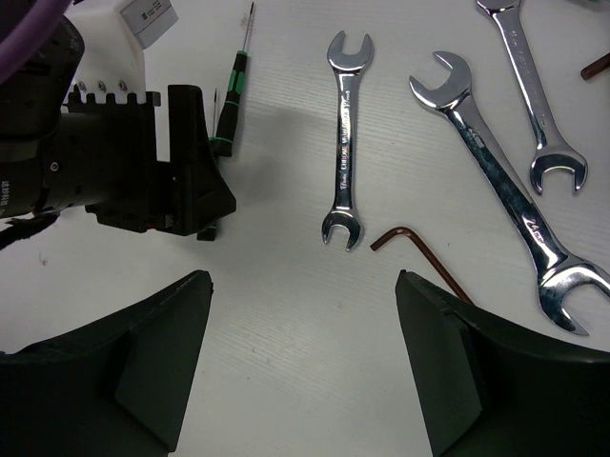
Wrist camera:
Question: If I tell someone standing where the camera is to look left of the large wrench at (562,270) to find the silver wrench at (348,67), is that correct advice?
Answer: yes

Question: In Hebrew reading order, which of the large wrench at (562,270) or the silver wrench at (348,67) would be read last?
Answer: the silver wrench

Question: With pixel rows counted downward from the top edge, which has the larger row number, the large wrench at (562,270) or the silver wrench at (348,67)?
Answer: the large wrench

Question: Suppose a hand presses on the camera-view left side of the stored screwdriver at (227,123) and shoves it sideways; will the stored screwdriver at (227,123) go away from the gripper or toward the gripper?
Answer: toward the gripper

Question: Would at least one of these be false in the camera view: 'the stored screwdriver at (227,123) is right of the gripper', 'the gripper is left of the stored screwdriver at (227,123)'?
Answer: yes

